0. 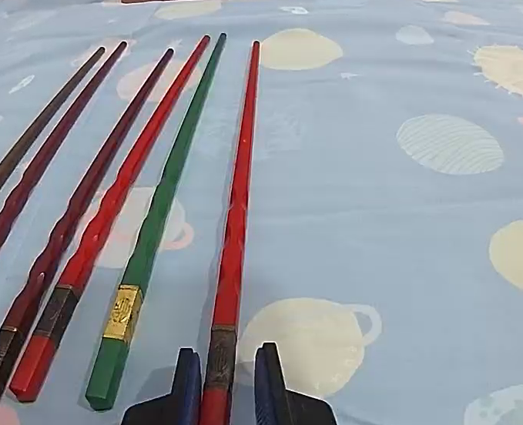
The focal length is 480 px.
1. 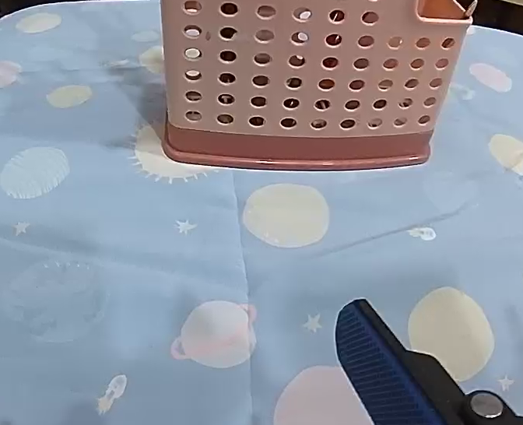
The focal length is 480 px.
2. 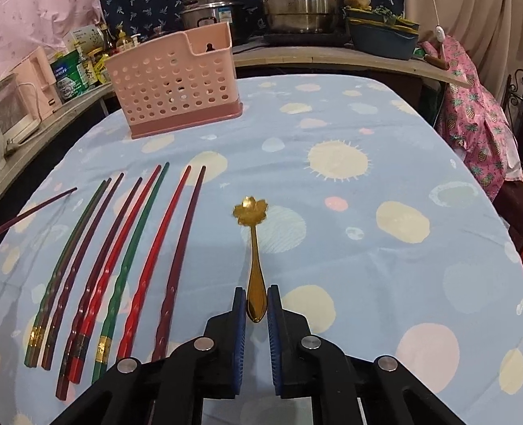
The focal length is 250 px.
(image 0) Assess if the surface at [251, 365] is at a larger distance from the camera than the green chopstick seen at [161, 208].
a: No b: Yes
a
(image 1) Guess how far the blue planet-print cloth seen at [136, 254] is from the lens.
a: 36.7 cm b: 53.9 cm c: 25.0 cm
c
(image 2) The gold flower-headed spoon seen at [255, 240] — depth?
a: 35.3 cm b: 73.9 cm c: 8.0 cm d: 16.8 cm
d
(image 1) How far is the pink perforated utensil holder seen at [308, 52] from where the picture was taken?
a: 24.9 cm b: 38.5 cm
a
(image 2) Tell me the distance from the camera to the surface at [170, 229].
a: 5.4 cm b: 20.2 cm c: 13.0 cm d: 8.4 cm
b
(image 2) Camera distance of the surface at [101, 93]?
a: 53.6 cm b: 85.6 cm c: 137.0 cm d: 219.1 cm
a
